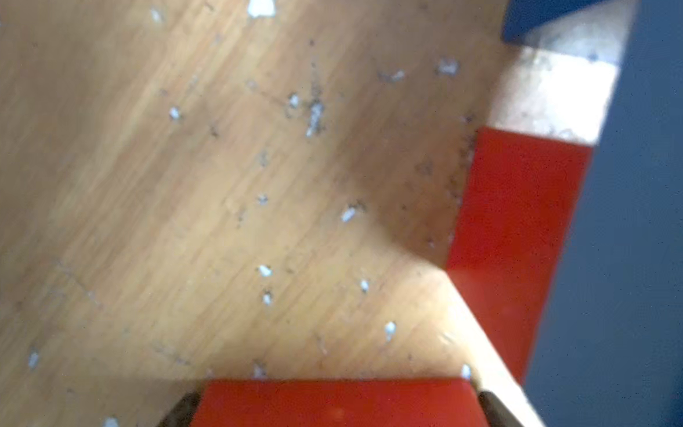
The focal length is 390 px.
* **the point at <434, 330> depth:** 3.7 inches.
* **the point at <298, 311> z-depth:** 3.6 inches.
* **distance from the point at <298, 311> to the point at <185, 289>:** 1.0 inches.
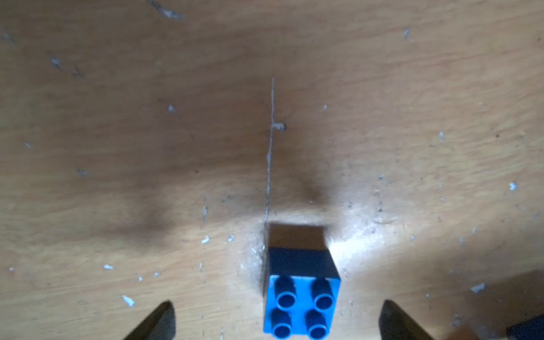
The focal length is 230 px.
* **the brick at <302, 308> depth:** 4.0 inches.
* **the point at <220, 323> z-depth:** 5.0 inches.
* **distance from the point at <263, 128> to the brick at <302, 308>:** 2.9 inches.
